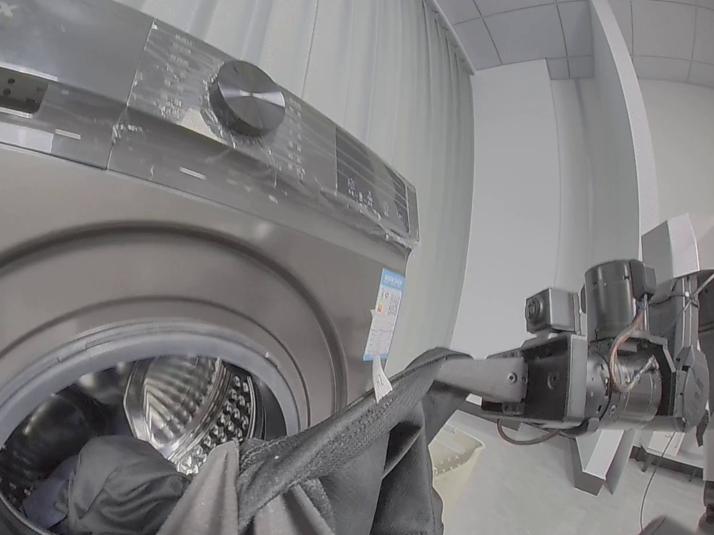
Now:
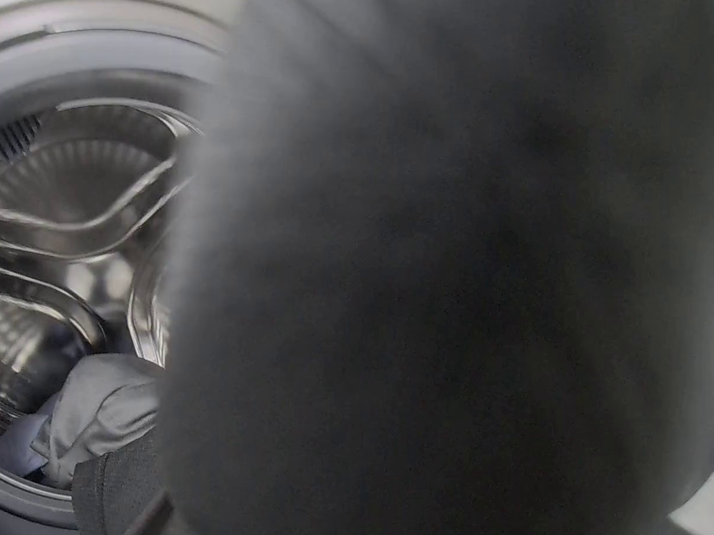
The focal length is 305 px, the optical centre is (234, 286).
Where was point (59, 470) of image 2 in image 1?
[77, 526]
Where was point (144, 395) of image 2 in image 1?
[138, 472]
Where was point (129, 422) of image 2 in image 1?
[127, 491]
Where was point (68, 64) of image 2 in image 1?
[99, 360]
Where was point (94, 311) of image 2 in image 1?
[92, 396]
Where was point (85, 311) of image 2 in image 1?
[85, 397]
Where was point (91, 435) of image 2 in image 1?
[101, 501]
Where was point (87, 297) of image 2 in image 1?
[86, 387]
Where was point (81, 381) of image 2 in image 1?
[91, 459]
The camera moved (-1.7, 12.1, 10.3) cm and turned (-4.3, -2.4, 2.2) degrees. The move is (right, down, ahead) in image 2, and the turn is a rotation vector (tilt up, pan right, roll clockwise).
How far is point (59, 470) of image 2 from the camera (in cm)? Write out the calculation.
Same point in image 1: (77, 526)
Lens distortion: too large to triangulate
Depth ~ 22.8 cm
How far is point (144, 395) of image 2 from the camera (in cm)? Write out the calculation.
Same point in image 1: (138, 472)
Lens distortion: too large to triangulate
Depth ~ 28.1 cm
